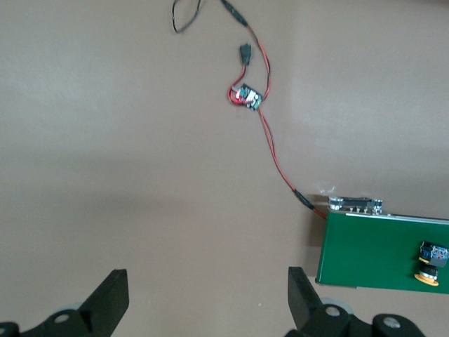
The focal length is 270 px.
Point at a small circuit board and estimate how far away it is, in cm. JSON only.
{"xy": [247, 95], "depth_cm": 54.3}
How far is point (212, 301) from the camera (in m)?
0.62
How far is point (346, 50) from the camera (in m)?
0.55
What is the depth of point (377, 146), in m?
0.58
